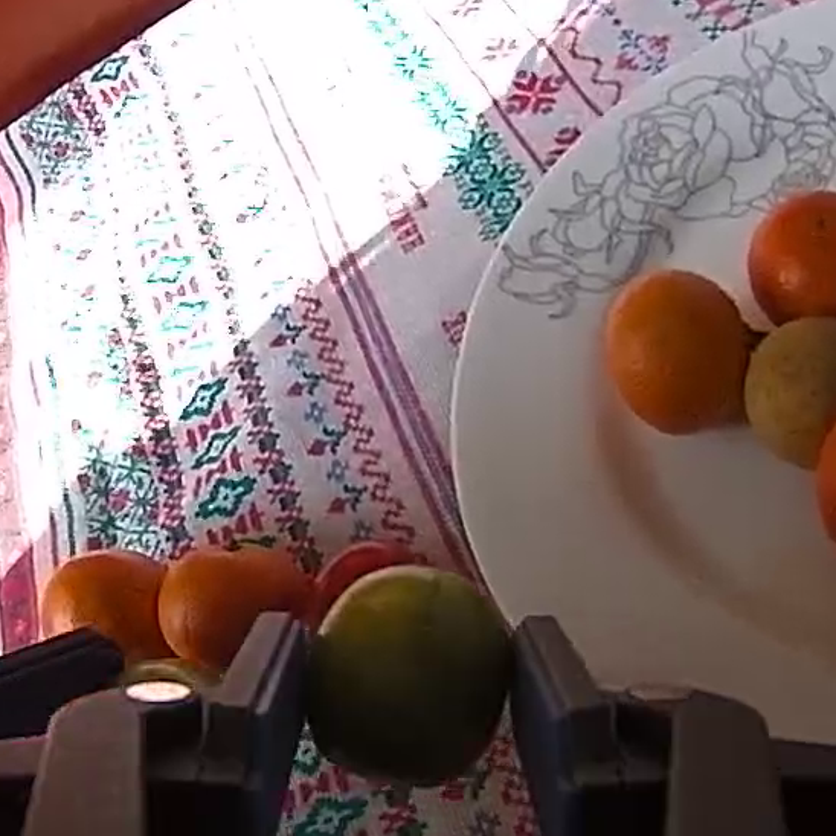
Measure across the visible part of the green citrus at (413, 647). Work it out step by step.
Physical size ≈ 2.6 cm
Endpoints: (392, 780), (427, 566)
Size in the image = √((427 − 392)² + (780 − 566)²) = 217 px
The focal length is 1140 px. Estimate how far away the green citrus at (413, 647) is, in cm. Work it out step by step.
Distance from the camera = focal length × physical size ÷ size in the image = 1140 × 2.6 ÷ 217 = 13.7 cm
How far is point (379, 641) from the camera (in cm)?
12.8
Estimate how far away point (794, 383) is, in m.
0.187
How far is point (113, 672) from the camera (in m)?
0.218
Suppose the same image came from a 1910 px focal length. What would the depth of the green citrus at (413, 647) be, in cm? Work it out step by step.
Distance from the camera = focal length × physical size ÷ size in the image = 1910 × 2.6 ÷ 217 = 22.9 cm
